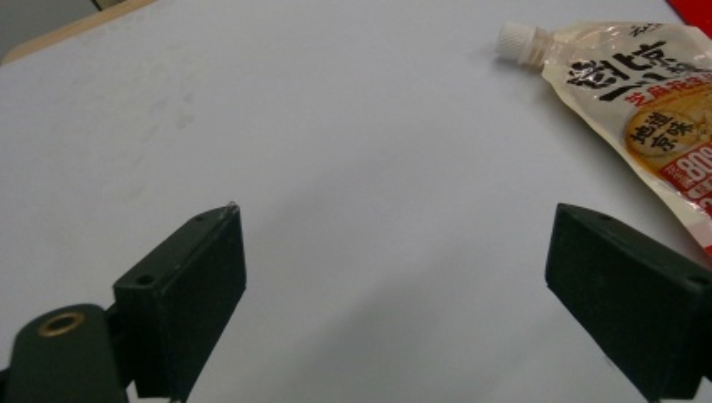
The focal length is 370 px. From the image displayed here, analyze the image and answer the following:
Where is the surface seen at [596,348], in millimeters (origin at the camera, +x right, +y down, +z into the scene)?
(83, 50, 124)

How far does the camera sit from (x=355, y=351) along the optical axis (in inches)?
5.35

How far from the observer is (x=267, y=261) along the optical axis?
163mm

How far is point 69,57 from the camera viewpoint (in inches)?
11.63

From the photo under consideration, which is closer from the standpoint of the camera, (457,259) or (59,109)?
(457,259)

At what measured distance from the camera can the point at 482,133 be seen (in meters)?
0.185

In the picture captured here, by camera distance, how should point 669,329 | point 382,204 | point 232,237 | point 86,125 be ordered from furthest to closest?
point 86,125
point 382,204
point 232,237
point 669,329

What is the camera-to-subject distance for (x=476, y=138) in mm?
184

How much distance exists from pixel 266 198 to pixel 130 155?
10.0 cm

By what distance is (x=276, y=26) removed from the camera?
27.6 cm

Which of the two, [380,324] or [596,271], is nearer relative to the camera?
[596,271]

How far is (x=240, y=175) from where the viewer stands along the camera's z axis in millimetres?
195

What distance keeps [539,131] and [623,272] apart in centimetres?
12.6

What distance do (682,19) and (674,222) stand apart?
14.6 cm

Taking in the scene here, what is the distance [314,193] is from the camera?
0.592 feet

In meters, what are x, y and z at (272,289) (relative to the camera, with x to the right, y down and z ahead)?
(-0.036, 0.037, 0.155)

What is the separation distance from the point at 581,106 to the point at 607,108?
1.1 centimetres

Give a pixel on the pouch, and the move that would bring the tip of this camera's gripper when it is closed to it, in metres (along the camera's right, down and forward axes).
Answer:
(647, 108), offset (0.118, -0.049, 0.045)
